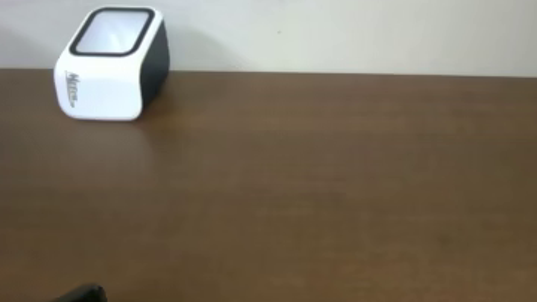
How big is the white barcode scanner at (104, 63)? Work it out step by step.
Physical size ≈ 11.9 cm
Edges: (57, 63), (169, 63)
Apparent size = 169 - 57 = 112 px
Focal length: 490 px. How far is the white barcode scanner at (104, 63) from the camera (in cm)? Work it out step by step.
Distance = focal length · physical size / apparent size = 490 · 11.9 / 112 = 52.1 cm
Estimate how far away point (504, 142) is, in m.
0.485
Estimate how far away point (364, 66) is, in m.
0.632
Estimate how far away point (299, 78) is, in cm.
61.7
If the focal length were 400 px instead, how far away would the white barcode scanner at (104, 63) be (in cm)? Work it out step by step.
Distance = focal length · physical size / apparent size = 400 · 11.9 / 112 = 42.5 cm
